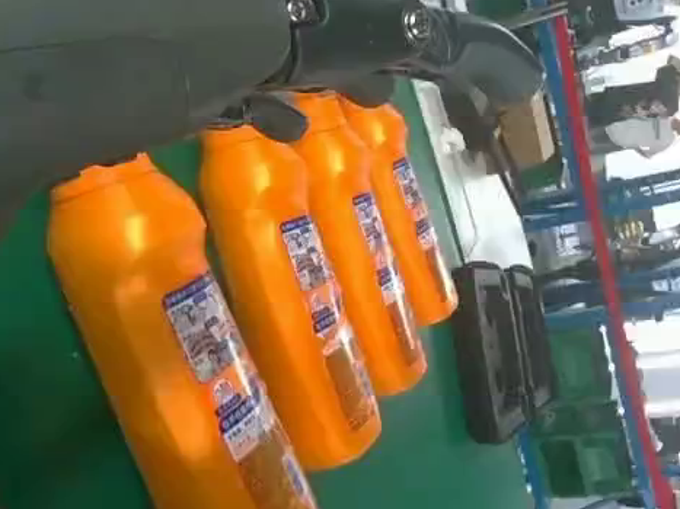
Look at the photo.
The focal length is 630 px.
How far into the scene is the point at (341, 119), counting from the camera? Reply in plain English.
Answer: Roughly 534 millimetres from the viewpoint.
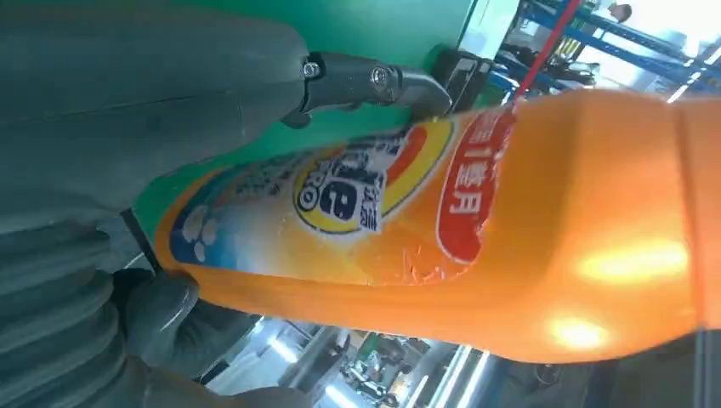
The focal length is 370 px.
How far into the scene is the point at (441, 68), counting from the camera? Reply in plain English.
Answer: Roughly 751 millimetres from the viewpoint.
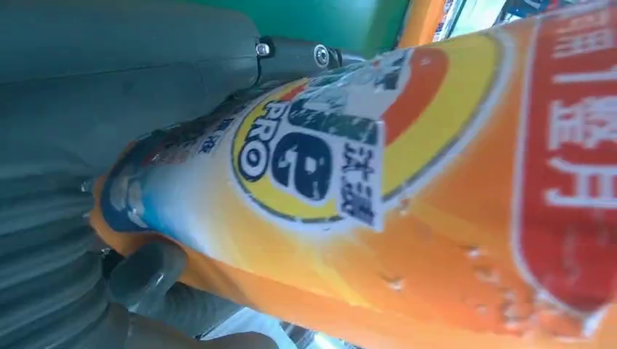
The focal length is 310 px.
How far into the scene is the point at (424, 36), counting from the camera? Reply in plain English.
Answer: Roughly 489 millimetres from the viewpoint.
